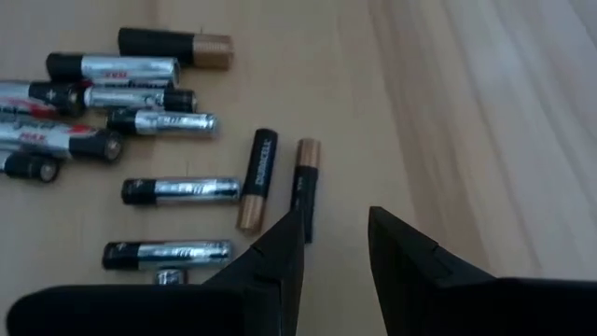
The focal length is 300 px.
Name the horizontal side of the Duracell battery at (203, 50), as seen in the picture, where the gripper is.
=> Right
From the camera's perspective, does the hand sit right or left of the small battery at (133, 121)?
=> Right
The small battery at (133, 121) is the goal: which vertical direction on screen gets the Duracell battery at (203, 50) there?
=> Down
